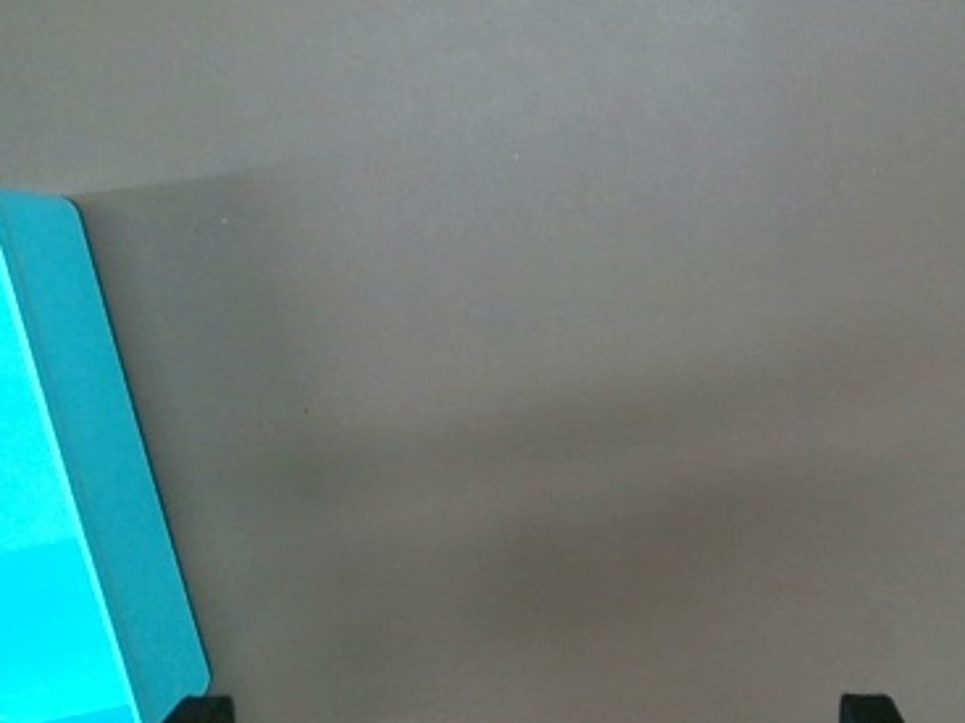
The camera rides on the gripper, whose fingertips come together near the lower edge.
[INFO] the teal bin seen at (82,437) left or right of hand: left
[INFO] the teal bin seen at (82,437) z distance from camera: 20.1 inches
